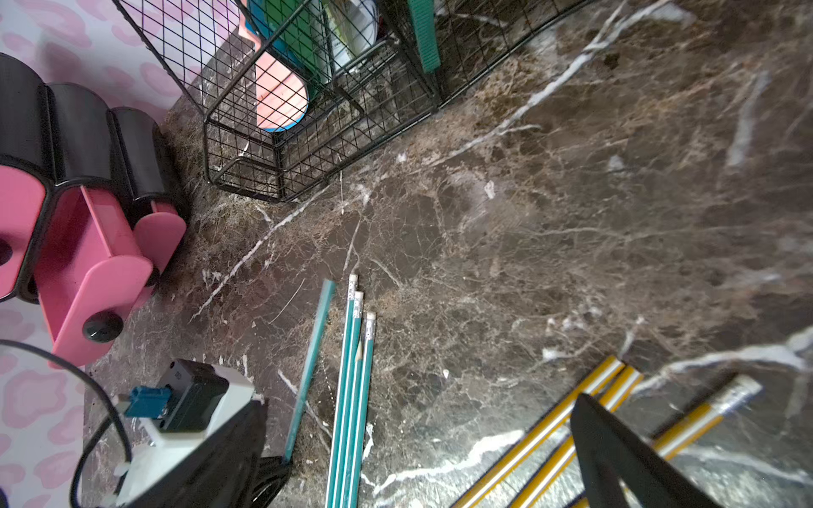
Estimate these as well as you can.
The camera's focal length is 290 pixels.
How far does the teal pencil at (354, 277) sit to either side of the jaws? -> About 4.6 cm left, I think.
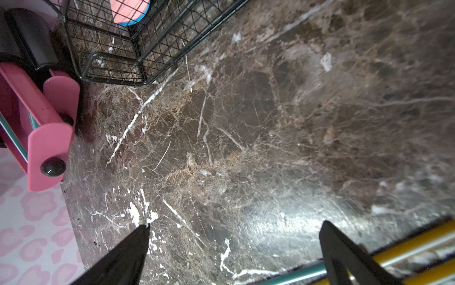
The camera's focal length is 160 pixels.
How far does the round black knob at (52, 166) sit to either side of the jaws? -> About 31.6 cm left, I think.
